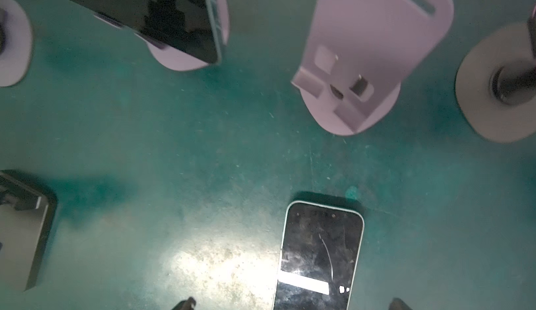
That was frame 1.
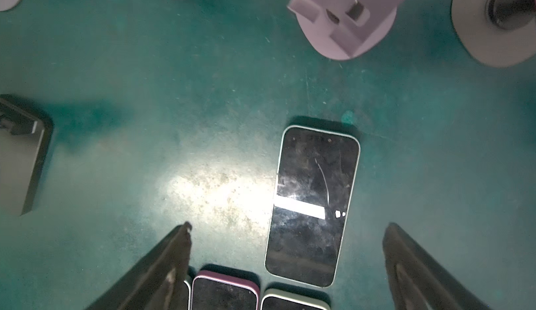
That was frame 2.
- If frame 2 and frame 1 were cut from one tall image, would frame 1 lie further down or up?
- Up.
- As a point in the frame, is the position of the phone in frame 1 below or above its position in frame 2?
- Below.
